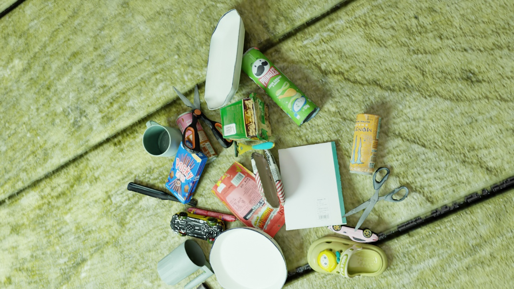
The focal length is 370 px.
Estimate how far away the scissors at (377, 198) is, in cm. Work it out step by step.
Opposite edges: (343, 216), (389, 171)
Physical size across the line of sight ~ 15.5 cm
Size in pixels = sqrt((389 - 343)**2 + (216 - 171)**2) = 64 px
Distance = focal length * physical size / size in pixels = 370 * 15.5 / 64 = 89.6 cm
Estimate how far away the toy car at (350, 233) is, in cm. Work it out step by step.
Opposite edges: (328, 228), (378, 236)
Physical size across the line of sight ~ 12.3 cm
Size in pixels = sqrt((378 - 328)**2 + (236 - 228)**2) = 51 px
Distance = focal length * physical size / size in pixels = 370 * 12.3 / 51 = 89.2 cm
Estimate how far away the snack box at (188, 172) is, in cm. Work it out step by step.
Opposite edges: (201, 152), (181, 202)
Physical size across the line of sight ~ 14.7 cm
Size in pixels = sqrt((201 - 181)**2 + (202 - 152)**2) = 54 px
Distance = focal length * physical size / size in pixels = 370 * 14.7 / 54 = 100.7 cm
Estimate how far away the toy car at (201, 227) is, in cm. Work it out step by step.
Opposite edges: (172, 216), (225, 229)
Physical size across the line of sight ~ 15.0 cm
Size in pixels = sqrt((225 - 172)**2 + (229 - 216)**2) = 55 px
Distance = focal length * physical size / size in pixels = 370 * 15.0 / 55 = 100.9 cm
